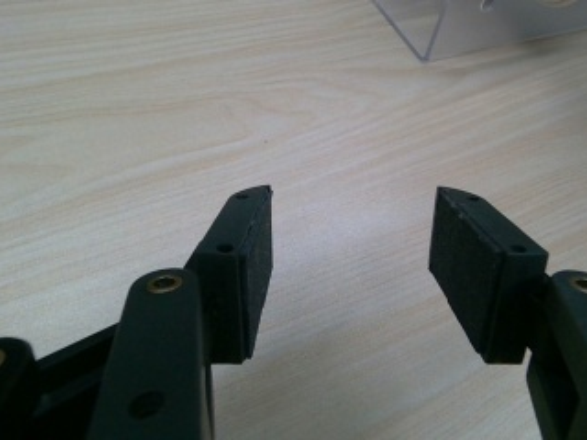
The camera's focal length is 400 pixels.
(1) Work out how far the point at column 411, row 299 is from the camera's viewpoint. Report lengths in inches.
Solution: 5.7
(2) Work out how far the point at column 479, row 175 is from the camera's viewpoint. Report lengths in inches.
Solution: 7.0
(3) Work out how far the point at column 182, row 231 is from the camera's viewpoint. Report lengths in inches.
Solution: 6.1
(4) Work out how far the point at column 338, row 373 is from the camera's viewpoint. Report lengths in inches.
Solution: 5.1
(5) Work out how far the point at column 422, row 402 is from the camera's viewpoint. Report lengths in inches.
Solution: 5.0
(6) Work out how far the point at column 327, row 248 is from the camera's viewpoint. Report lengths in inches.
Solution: 6.0
